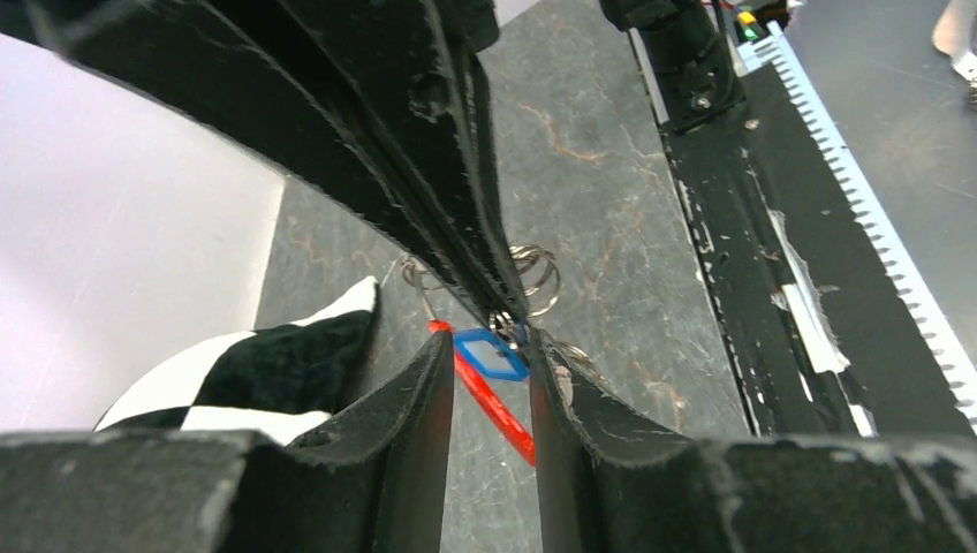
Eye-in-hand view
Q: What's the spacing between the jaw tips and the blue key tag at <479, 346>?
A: Approx. 1.5 centimeters
